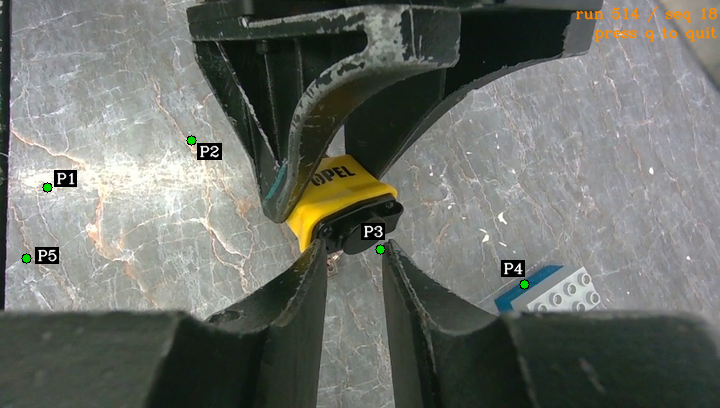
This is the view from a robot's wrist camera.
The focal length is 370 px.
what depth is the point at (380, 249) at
That's 283 millimetres.
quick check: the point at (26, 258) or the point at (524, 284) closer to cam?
Closer: the point at (26, 258)
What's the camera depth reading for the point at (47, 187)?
Approximately 225 millimetres.
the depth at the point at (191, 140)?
Roughly 255 millimetres.
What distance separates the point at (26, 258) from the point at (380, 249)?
About 225 millimetres.
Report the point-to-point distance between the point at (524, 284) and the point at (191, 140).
Straight line: 283 millimetres.
